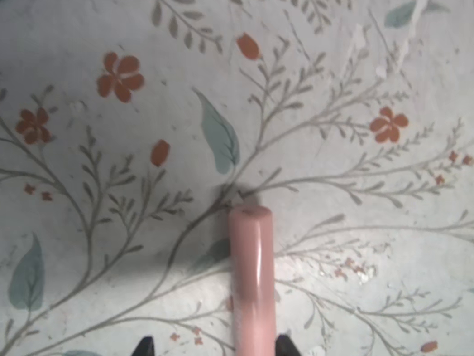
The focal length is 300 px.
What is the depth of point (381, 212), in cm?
12.5
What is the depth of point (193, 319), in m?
0.13
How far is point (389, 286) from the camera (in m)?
0.13
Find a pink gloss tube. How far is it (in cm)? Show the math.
Pixel: (250, 221)
Opposite edges: (236, 329), (275, 327)
Apparent span = √((275 - 236)² + (329 - 327)²) = 39 px
Actual span ≈ 1.6 cm
Depth = focal length · actual span / apparent span = 300 · 1.6 / 39 = 12.3 cm
